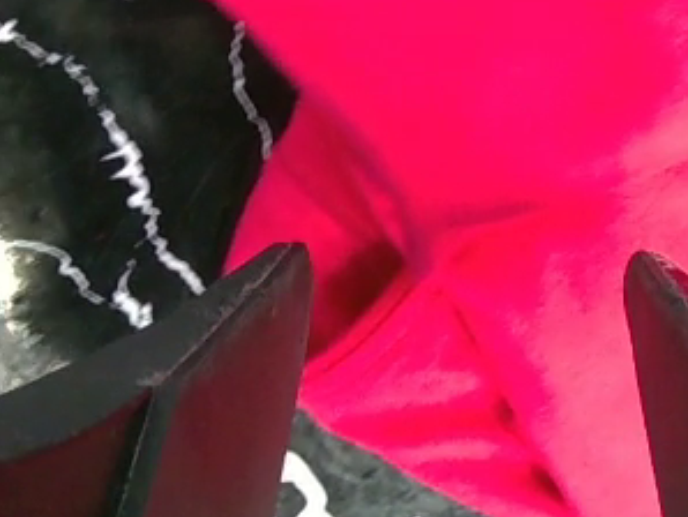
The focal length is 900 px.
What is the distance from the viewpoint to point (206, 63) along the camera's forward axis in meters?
0.181

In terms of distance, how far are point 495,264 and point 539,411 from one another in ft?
0.108

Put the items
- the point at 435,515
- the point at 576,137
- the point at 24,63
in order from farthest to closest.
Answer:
the point at 435,515 → the point at 24,63 → the point at 576,137

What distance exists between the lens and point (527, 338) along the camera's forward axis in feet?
0.587

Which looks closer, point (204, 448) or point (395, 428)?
point (204, 448)

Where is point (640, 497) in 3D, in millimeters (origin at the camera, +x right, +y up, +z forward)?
(66, -53, 199)

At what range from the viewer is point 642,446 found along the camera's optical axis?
0.636ft

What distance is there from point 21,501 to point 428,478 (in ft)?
0.485

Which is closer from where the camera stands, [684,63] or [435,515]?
[684,63]

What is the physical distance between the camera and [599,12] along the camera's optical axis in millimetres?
147

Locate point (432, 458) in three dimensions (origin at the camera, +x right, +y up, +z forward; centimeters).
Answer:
(2.0, -4.3, 20.1)

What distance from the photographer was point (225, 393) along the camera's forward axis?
4.27 inches

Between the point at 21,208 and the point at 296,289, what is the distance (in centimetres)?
6.7

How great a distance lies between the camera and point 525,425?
188mm

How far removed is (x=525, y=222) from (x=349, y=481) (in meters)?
0.078

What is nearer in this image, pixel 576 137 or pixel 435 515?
pixel 576 137

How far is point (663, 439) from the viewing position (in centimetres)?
12.4

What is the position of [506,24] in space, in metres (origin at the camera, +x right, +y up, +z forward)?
(0.027, 0.039, 0.147)

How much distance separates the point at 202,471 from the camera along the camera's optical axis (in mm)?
102

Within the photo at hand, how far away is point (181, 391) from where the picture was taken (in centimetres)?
9.4

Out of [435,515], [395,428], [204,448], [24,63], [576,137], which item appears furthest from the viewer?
[435,515]

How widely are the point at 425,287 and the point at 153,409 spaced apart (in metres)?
0.093

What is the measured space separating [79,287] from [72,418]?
0.108 m
